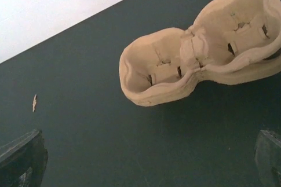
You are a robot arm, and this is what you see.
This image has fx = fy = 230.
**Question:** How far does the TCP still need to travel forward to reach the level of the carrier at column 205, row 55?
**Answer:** About 18.0 cm.

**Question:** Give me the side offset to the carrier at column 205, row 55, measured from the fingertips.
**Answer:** Close to 6.7 cm to the right.

